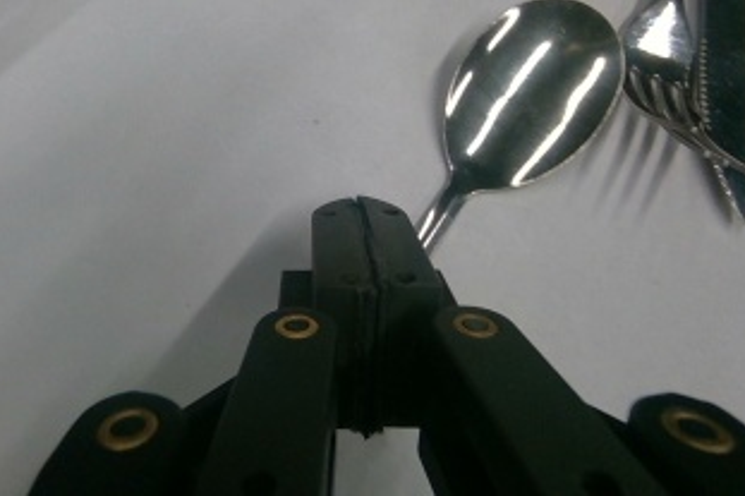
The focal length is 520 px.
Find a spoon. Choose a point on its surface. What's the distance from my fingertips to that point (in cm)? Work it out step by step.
Where the fingertips would meet: at (351, 242), depth ≈ 11.4 cm
Spoon: at (532, 89), depth ≈ 12.5 cm
Ahead = object depth − fingertip depth = 12.5 − 11.4 = 1.1 cm
Right of the fingertips ≈ 4.5 cm
Down from the fingertips ≈ -3.6 cm
Total distance = √(ahead² + right² + down²) = √(1.1² + 4.5² + (-3.6)²) = 5.9 cm
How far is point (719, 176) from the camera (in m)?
0.137
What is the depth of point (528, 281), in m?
0.120
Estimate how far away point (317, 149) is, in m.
0.125
